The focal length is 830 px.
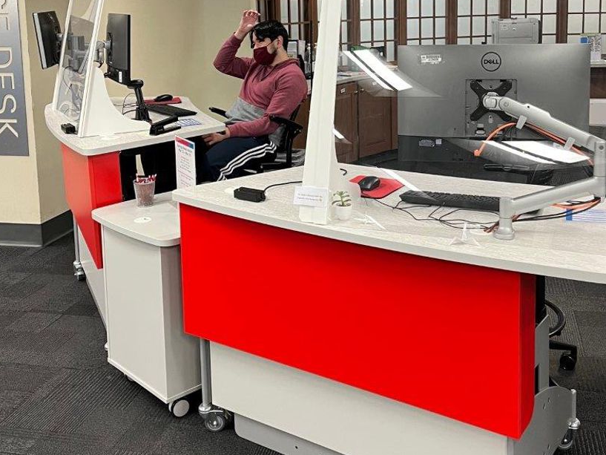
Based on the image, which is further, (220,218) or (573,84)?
(220,218)

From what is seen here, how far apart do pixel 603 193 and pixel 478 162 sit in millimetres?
355

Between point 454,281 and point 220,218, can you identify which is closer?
point 454,281

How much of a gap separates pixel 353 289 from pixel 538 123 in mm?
651

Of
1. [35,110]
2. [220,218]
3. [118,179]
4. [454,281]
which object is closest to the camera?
[454,281]

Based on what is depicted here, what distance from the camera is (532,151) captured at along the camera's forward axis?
7.12ft

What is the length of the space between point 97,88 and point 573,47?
2.31 metres

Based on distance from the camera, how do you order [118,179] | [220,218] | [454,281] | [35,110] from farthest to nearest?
[35,110] > [118,179] > [220,218] > [454,281]

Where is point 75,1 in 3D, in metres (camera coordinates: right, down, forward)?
(-1.16, -1.15, 4.28)

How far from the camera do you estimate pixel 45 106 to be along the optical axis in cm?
500

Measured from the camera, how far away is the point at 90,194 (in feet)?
11.0

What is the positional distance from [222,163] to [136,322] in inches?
63.8

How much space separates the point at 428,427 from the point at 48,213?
3648 mm

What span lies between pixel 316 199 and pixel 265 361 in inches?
24.7

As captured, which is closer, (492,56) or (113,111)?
(492,56)

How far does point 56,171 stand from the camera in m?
5.30

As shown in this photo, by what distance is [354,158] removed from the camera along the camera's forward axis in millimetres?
2312

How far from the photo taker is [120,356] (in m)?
3.12

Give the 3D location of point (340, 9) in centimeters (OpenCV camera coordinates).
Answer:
(10, -57, 217)

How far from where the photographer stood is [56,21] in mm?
4644

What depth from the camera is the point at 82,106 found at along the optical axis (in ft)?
12.2

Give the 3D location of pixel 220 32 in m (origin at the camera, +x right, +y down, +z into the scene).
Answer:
(-0.65, -1.53, 6.59)

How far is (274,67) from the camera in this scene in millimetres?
4591
